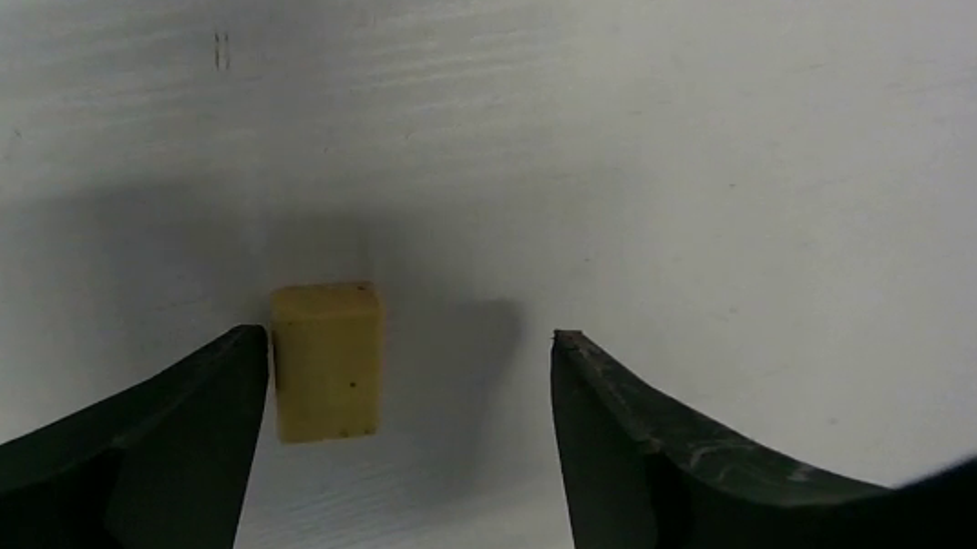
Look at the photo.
### Teleop here, how wide is the small tan eraser near (329, 360) so I can set the jaws? Tell me briefly.
Around 0.9 inches, I'd say.

### How far away does the small tan eraser near (329, 360) sit from the point where this was shot? Tell me briefly.
The small tan eraser near (329, 360) sits about 5.8 inches away.

### Can you estimate how long the small tan eraser near (329, 360) is? Tell me briefly.
Somewhere around 1.4 inches.

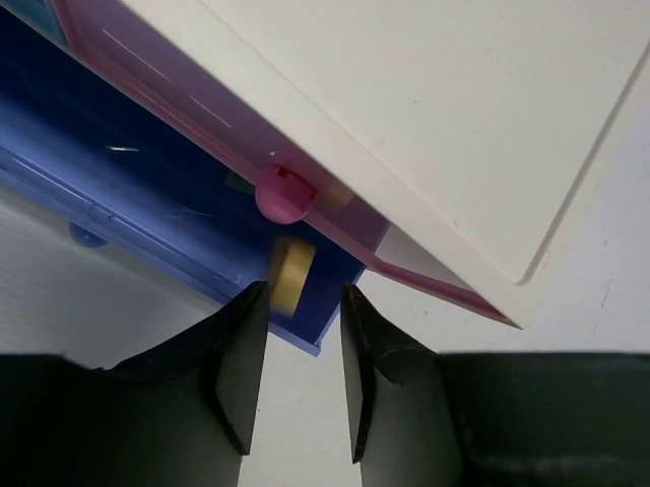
### How far away does the tan eraser near (293, 272) sit from the point where this was shot? Tell me briefly.
The tan eraser near (293, 272) sits about 6.0 inches away.

### Can you estimate how long the tan eraser near (293, 272) is? Tell me briefly.
Somewhere around 1.2 inches.

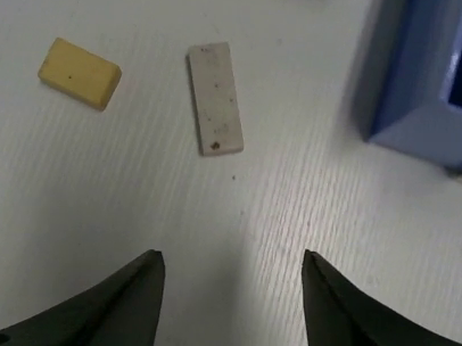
### How far away does the tan eraser near (80, 72) sit from the point where this was shot? Tell me briefly.
The tan eraser near (80, 72) sits about 8.4 inches away.

### Can you estimate how long the grey-white eraser near (215, 97) is? Tell me briefly.
Somewhere around 2.2 inches.

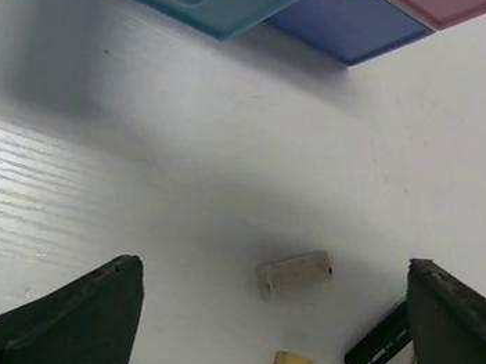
### How far away does the grey-white eraser near (294, 273) sit from the point where this was shot? Tell me briefly.
The grey-white eraser near (294, 273) sits about 13.7 inches away.

